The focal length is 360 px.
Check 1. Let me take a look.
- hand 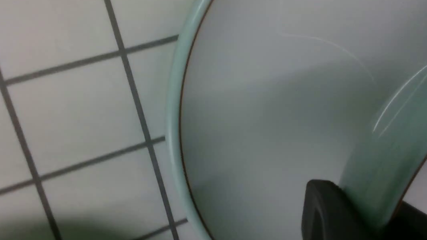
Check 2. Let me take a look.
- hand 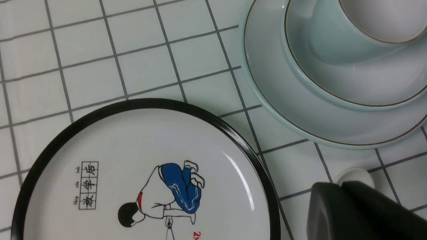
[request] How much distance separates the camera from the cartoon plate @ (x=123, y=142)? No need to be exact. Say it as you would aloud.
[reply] Two hundred eighty-four millimetres
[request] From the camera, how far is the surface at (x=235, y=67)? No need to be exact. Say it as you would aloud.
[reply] Three hundred twenty-three millimetres
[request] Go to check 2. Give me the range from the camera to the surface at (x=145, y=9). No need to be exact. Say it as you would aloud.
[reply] Three hundred thirty-one millimetres
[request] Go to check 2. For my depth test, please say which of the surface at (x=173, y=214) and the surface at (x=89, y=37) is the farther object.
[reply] The surface at (x=89, y=37)
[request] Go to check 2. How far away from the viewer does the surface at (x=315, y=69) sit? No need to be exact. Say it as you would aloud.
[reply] Three hundred eleven millimetres
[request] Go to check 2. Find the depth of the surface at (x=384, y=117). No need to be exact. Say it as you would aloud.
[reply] Three hundred nine millimetres
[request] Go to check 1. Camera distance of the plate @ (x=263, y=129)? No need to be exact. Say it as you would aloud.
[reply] One hundred fifty-six millimetres
